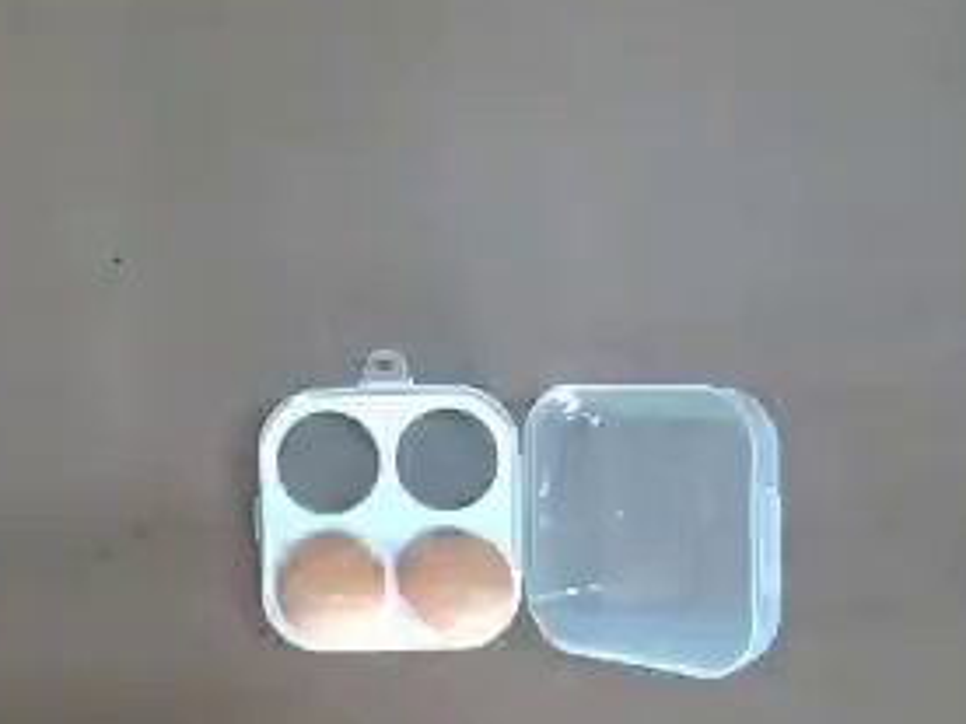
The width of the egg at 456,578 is 4.9 cm.
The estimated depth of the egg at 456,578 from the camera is 52.3 cm.
